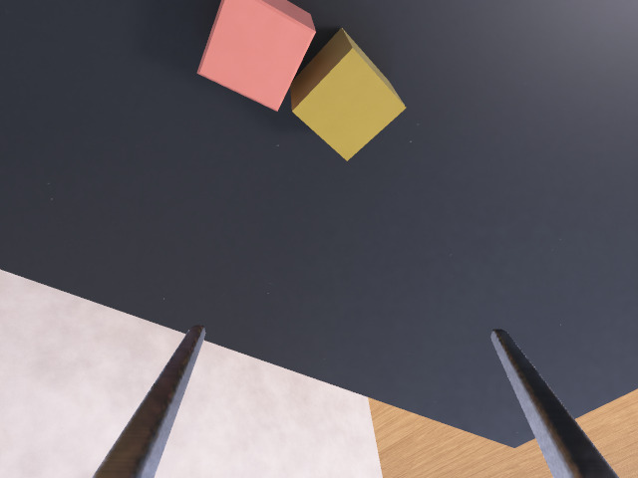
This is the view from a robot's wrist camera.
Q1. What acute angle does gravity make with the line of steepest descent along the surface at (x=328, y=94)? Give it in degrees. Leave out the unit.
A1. 90

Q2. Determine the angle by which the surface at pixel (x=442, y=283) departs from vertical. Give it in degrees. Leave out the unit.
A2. 90

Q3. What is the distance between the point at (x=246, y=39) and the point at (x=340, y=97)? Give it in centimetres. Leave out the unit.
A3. 4.8

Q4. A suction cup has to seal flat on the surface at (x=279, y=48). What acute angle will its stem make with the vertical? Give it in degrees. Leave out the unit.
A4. 0

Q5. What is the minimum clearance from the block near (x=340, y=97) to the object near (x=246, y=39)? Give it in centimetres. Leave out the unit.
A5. 0.6

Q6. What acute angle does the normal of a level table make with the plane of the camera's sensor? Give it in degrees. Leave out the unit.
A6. 50

